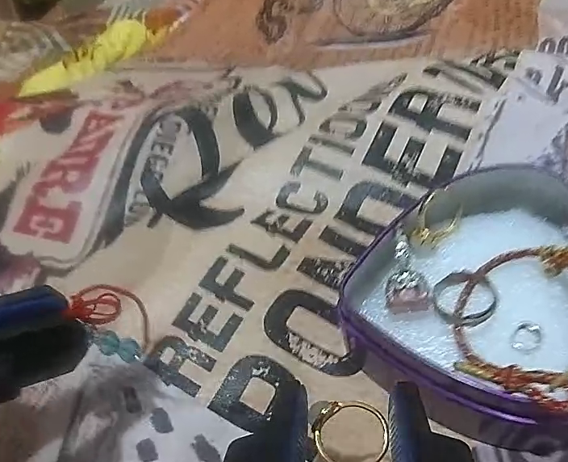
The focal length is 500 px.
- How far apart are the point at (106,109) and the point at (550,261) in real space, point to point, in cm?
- about 27.1 cm
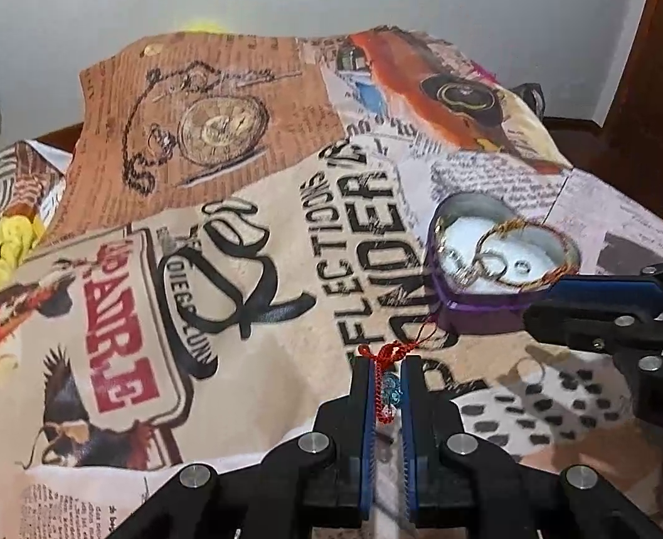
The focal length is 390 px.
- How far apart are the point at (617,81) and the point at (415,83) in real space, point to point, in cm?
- about 175.2 cm
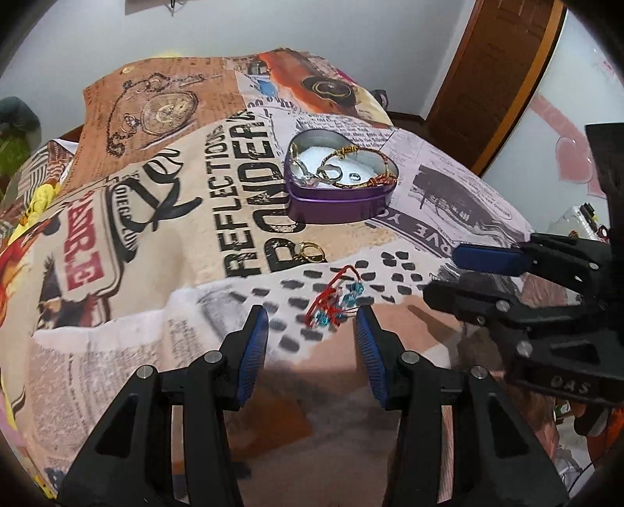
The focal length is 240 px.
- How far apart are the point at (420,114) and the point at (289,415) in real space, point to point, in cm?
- about 242.7 cm
